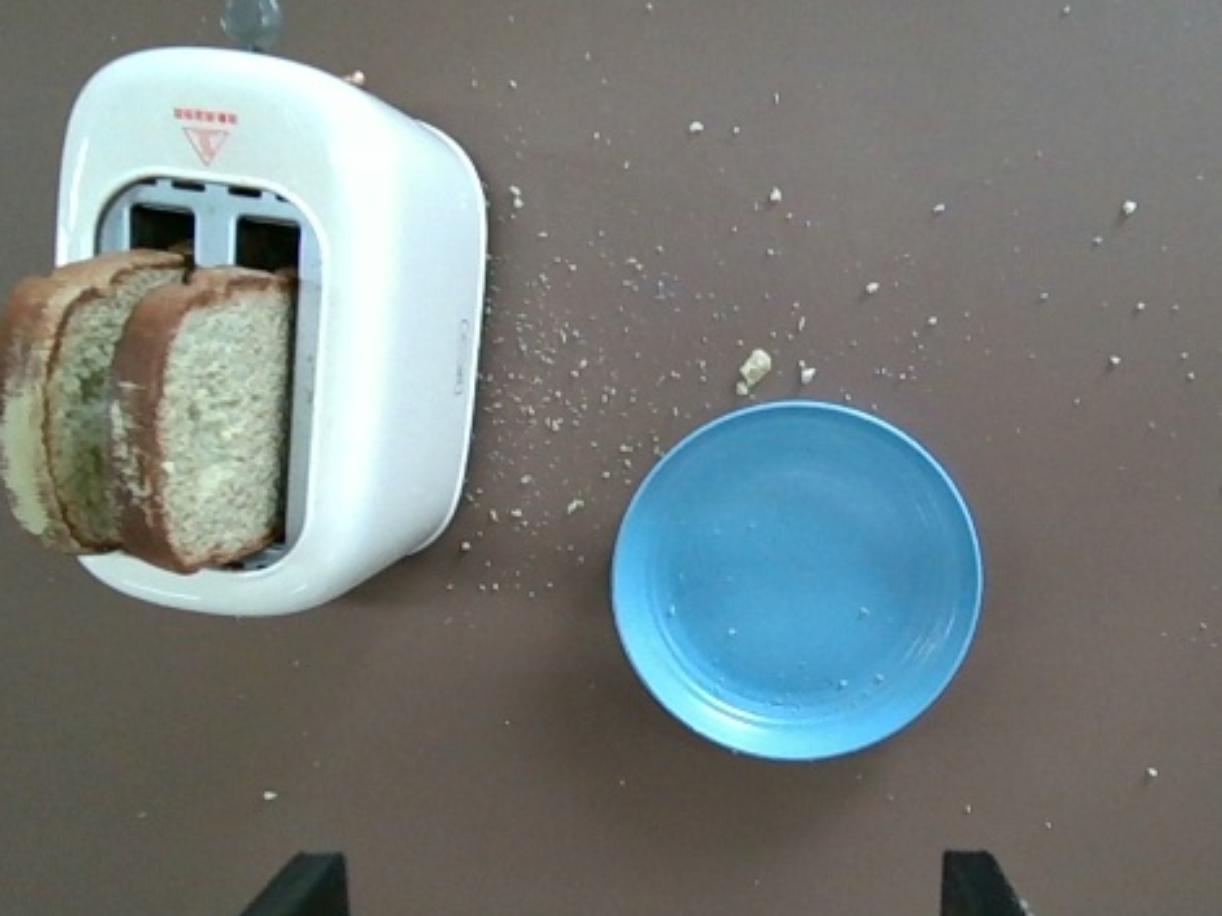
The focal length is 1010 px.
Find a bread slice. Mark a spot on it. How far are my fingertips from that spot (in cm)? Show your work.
Where the fingertips would meet: pixel (648, 873), depth ≈ 16.4 cm
Bread slice: pixel (203, 372), depth ≈ 34.3 cm
Ahead = object depth - fingertip depth = 34.3 - 16.4 = 17.9 cm
Right of the fingertips ≈ -16.4 cm
Down from the fingertips ≈ -10.4 cm
Distance = sqrt(ahead^2 + right^2 + down^2) = sqrt(17.9^2 + (-16.4)^2 + (-10.4)^2) = 26.4 cm
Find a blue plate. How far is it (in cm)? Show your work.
Position in the image: (797, 574)
Edge pixels: (613, 581), (982, 581)
Size in pixels = 982 - 613 = 369 px
Physical size ≈ 19.7 cm
Distance = focal length * physical size / size in pixels = 1010 * 19.7 / 369 = 53.9 cm
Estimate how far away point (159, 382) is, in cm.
32.2
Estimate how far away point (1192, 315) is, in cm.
53.3
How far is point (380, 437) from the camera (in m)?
0.414
